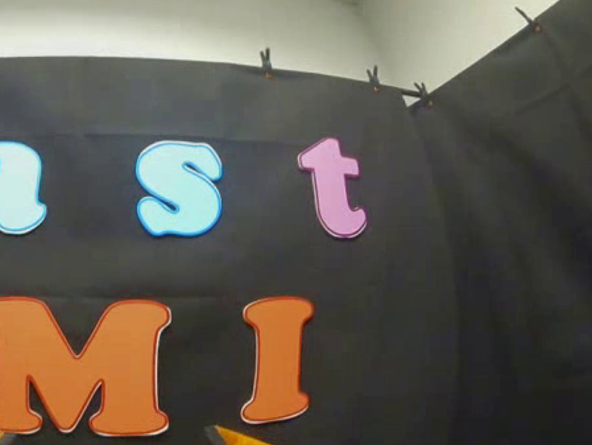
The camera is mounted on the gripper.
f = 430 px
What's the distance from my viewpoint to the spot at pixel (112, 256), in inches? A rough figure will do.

About 26 in.

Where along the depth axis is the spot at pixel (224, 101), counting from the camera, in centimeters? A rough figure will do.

About 88 cm.

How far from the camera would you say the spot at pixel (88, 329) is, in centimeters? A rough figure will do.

About 61 cm.

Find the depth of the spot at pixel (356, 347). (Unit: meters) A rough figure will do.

About 0.88 m.

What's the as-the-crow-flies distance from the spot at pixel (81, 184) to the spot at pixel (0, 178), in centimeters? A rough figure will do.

About 15 cm.

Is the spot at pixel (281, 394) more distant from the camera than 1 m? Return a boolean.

False

